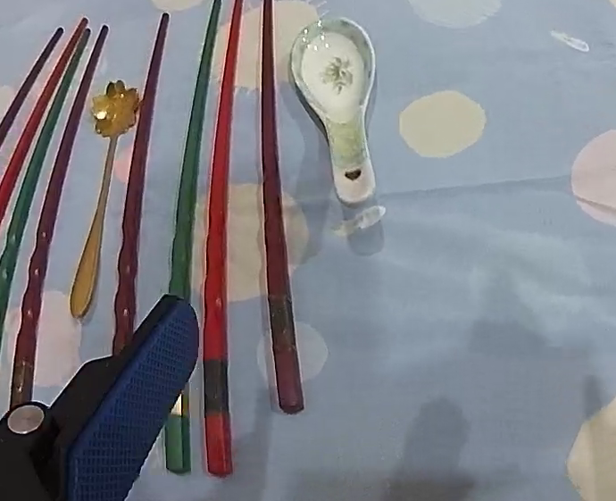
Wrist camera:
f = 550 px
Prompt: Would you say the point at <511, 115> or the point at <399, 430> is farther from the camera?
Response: the point at <511, 115>

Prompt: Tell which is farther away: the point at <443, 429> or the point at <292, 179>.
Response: the point at <292, 179>

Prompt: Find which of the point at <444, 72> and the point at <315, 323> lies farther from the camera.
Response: the point at <444, 72>

